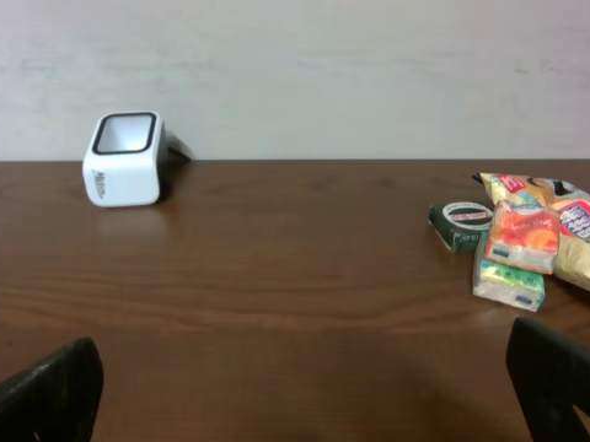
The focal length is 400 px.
Relative to the camera, the point at (430, 408) sits at a depth of twenty-six centimetres.
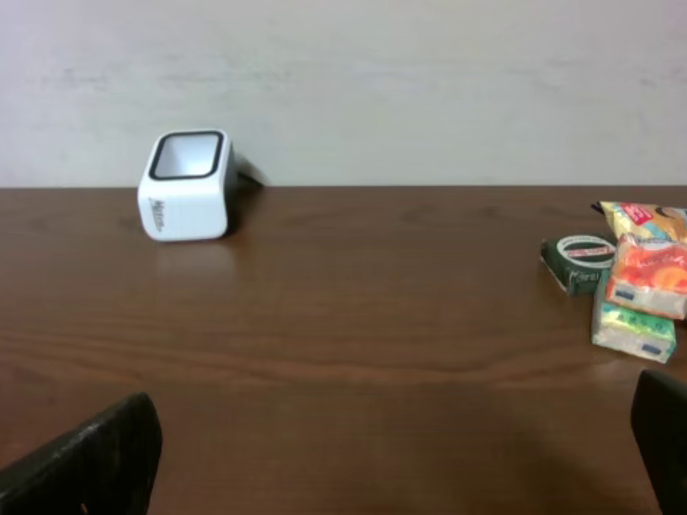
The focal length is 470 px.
Relative to the camera, the point at (211, 67) sits at a depth of fifty-four centimetres.
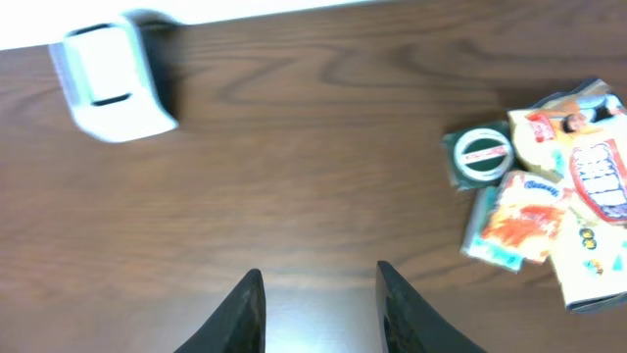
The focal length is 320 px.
Relative to the camera, the point at (407, 223) sits at a depth of thirty-seven centimetres.
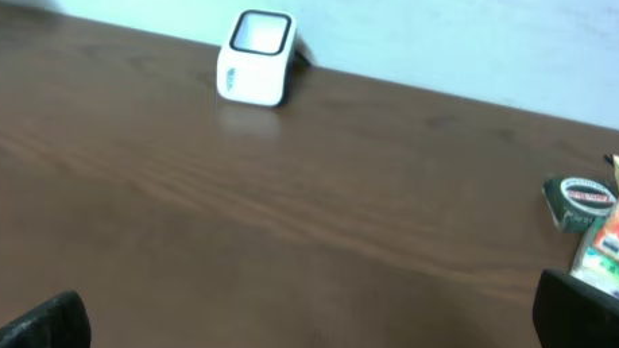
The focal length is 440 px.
Relative to the camera, the point at (84, 99) sits at a depth of fifty-five centimetres.
